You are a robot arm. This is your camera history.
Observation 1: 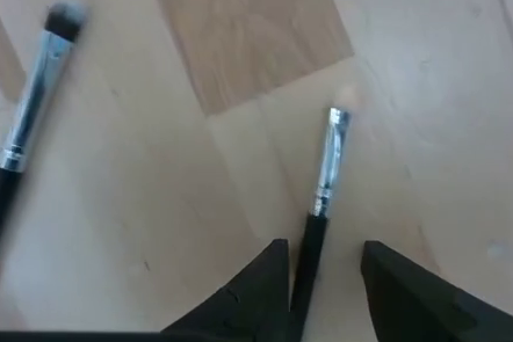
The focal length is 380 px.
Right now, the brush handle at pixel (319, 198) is 1.6 cm from the gripper tips.
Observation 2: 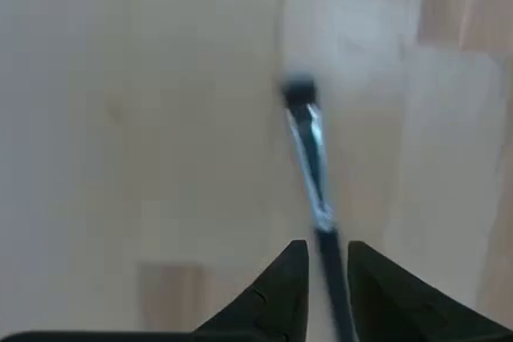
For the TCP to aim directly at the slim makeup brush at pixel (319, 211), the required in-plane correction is 0.1 cm left and 0.1 cm up.
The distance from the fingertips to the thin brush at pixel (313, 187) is 3.0 cm.
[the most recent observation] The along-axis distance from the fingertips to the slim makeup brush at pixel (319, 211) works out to 2.8 cm.
